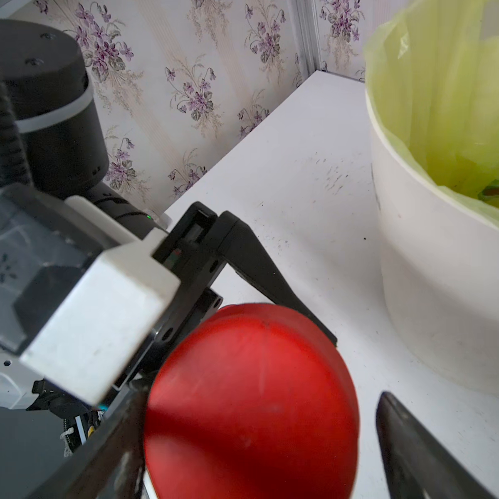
The straight-line distance between the gripper tips and the red lid located at (250, 423) is 14 millimetres.
